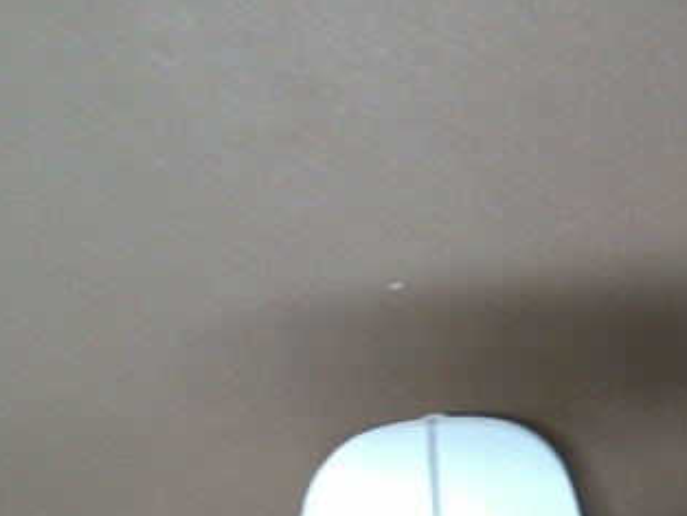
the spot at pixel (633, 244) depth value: 16 centimetres
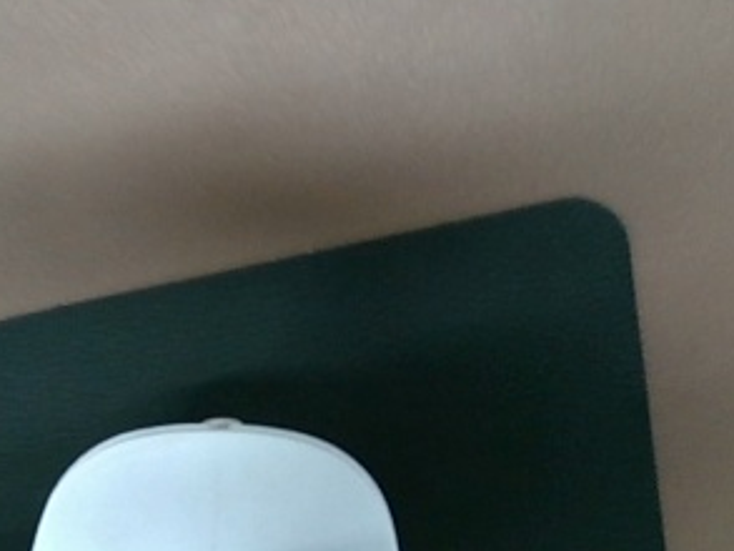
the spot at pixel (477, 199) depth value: 18 centimetres
